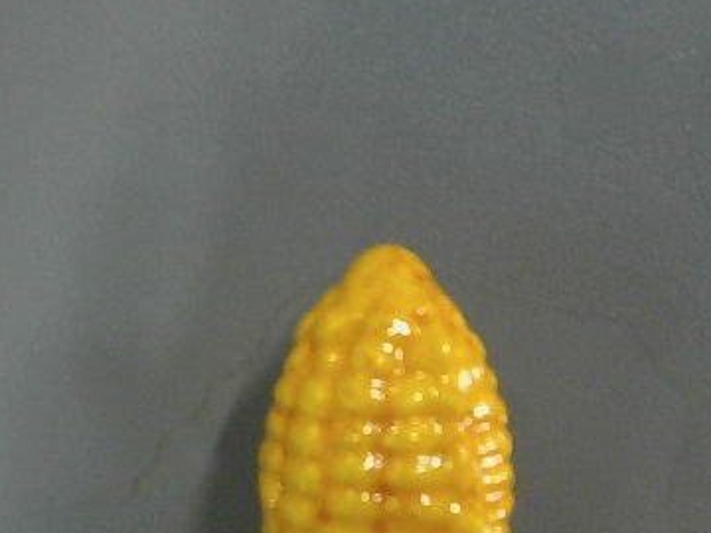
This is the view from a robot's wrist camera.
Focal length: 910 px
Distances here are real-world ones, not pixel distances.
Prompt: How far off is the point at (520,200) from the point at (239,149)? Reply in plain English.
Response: 5.4 cm

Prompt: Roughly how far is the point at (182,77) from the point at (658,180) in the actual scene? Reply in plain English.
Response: Looks like 9.2 cm.

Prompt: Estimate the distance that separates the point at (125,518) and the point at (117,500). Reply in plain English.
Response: Somewhere around 0.4 cm.

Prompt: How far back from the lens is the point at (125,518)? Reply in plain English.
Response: The point at (125,518) sits about 18.0 cm away.

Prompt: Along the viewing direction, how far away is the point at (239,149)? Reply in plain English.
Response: It's roughly 17.4 cm from the lens.

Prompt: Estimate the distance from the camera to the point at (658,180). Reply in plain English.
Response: Around 17.5 cm.

